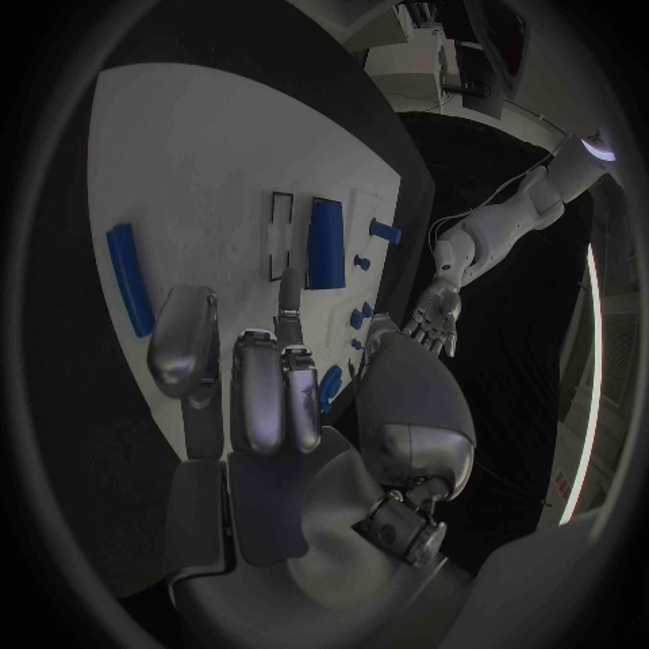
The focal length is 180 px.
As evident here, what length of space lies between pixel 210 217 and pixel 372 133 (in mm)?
211

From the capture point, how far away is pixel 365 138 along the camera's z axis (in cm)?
17.2

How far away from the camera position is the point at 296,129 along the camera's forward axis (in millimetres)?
112

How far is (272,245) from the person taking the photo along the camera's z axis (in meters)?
0.129

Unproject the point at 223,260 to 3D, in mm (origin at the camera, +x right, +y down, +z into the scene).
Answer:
(-67, -35, 113)

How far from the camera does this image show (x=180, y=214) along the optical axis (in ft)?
0.263

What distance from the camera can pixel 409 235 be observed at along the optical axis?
42.1 cm

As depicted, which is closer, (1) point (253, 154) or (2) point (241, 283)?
(1) point (253, 154)

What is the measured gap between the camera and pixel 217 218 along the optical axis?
9.9 cm

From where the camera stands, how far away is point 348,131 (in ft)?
0.489

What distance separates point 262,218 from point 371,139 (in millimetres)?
172

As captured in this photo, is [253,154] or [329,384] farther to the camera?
[329,384]

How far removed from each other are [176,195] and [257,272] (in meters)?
0.076

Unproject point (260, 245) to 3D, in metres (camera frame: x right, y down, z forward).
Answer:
(-0.046, -0.048, 0.131)

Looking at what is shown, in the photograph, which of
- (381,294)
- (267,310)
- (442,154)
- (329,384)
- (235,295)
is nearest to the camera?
(235,295)

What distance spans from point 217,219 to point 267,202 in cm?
3.9

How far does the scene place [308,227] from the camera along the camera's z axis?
0.143 meters
